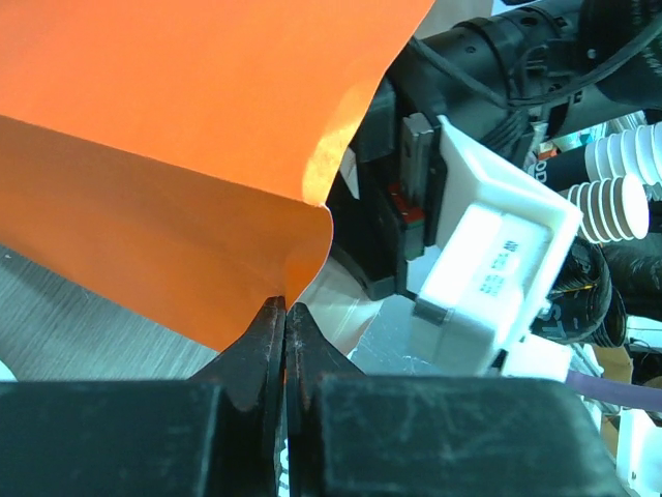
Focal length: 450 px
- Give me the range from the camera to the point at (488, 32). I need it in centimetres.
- ~17.5 centimetres
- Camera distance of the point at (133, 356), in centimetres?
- ~32.4 centimetres
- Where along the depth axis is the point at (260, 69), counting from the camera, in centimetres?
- ~12.4 centimetres
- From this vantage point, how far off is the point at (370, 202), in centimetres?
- ~20.3 centimetres
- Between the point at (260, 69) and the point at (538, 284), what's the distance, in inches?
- ~3.8 inches
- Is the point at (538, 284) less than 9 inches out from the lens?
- Yes
